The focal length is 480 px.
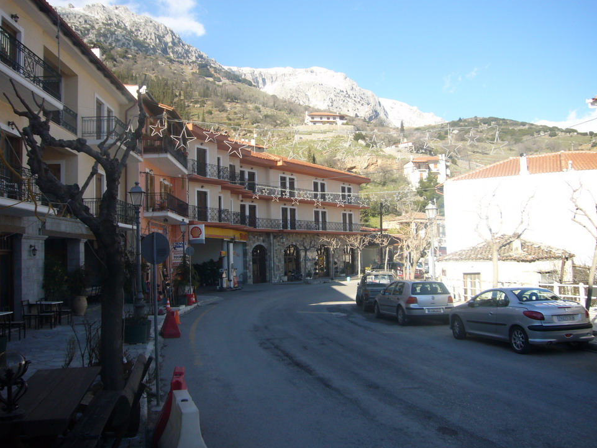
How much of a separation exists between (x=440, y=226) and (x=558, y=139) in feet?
49.8

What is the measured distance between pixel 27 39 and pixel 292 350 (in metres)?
12.7

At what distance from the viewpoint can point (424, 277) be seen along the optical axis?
3776cm

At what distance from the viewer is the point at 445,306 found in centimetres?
1528

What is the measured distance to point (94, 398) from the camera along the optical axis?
5.28 metres

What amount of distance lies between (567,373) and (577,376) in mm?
276

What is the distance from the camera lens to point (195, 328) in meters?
15.5

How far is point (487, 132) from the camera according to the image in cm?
2603

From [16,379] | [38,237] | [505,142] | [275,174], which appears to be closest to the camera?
[16,379]

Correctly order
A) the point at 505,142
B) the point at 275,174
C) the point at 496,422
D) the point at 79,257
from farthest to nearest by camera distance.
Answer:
the point at 275,174
the point at 505,142
the point at 79,257
the point at 496,422

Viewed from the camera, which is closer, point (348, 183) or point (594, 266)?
point (594, 266)

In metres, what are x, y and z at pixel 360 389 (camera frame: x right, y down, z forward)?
(0.97, 2.60, 7.55)

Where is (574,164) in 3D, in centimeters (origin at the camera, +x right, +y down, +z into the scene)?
(1671, -357, 2915)

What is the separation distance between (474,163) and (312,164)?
15.2m

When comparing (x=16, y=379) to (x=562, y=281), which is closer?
(x=16, y=379)

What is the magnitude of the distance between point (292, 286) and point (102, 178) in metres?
19.7

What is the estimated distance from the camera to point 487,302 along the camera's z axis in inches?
462

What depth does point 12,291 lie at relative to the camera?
610 inches

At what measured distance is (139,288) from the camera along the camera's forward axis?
1505 cm

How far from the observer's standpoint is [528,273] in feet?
80.6

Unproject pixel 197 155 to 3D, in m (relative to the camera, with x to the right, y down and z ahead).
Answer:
(-7.52, -5.12, 36.11)

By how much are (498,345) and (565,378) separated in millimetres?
3638

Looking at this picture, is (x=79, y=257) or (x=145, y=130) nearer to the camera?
(x=79, y=257)
